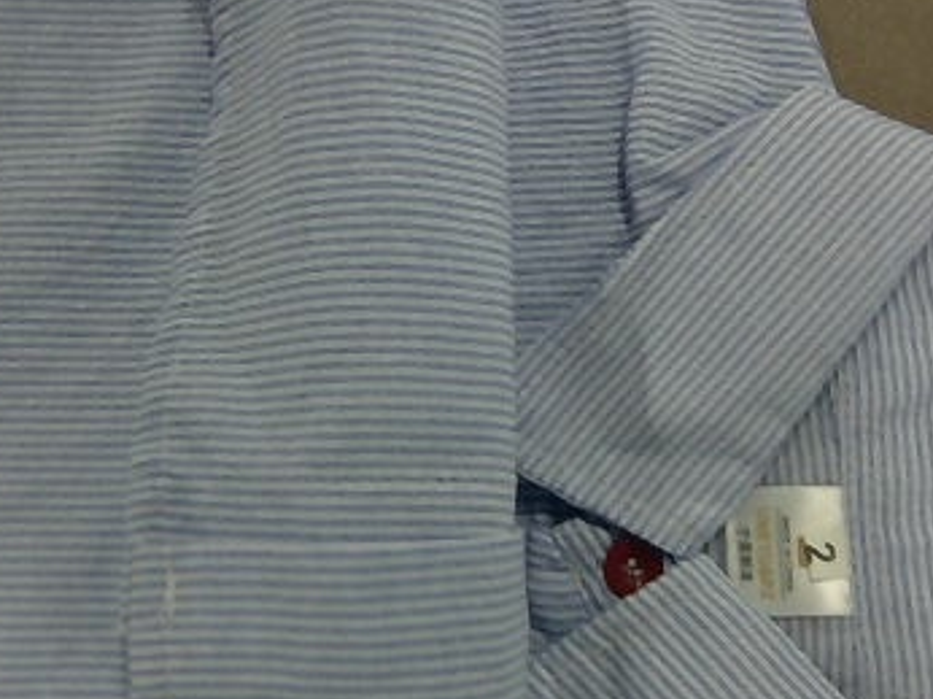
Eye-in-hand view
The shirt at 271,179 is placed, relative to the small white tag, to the left in this shot.
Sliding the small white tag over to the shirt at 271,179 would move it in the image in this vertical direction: up.
